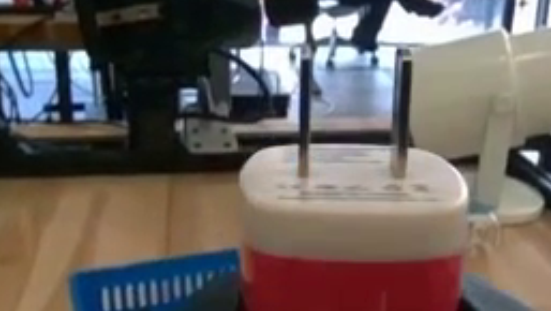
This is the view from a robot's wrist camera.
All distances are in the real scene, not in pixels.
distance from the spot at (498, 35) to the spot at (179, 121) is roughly 32.9 cm
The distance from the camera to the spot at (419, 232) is 8.7 cm.
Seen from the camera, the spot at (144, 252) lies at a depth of 55.2 cm.
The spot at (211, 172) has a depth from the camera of 72.2 cm.
